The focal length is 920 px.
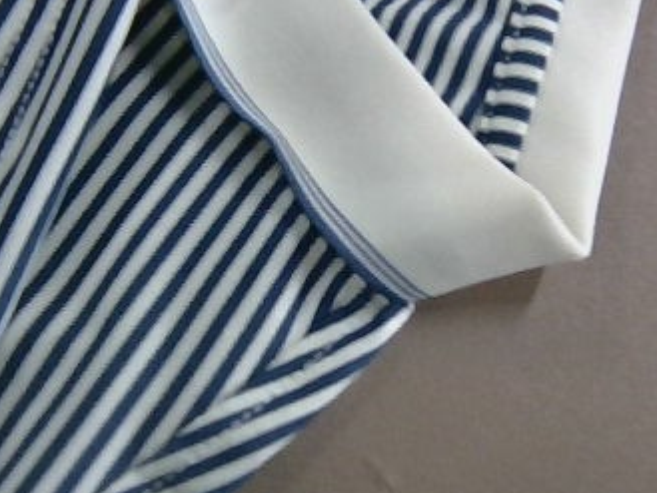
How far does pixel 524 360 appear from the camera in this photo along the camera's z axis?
0.653 ft

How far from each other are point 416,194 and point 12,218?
82 millimetres

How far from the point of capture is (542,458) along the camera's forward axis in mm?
192

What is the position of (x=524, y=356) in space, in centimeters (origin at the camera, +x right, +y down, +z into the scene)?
(4.3, 2.4, 19.9)

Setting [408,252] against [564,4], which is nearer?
[408,252]

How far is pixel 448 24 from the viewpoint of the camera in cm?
22.1

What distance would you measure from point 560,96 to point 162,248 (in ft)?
0.32

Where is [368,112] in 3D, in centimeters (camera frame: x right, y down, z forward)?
(0.9, -2.9, 20.5)

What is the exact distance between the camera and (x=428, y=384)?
0.640 ft

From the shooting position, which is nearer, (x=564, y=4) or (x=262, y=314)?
(x=262, y=314)

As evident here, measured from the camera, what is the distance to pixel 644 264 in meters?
0.21

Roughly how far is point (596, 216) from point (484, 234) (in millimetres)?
33

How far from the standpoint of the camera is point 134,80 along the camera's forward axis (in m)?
0.21

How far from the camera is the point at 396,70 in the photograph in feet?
0.68

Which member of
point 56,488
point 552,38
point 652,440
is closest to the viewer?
point 56,488

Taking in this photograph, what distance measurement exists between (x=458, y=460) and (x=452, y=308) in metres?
0.03

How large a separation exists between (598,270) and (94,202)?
4.40 inches

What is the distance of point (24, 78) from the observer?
0.20 metres

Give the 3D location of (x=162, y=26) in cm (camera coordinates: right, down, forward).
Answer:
(-3.7, -4.9, 21.0)

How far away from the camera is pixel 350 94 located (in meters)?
0.21

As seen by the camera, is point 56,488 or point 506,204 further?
point 506,204

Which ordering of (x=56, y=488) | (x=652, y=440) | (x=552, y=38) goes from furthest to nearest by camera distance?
(x=552, y=38) → (x=652, y=440) → (x=56, y=488)

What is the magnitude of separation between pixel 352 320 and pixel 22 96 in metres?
0.08
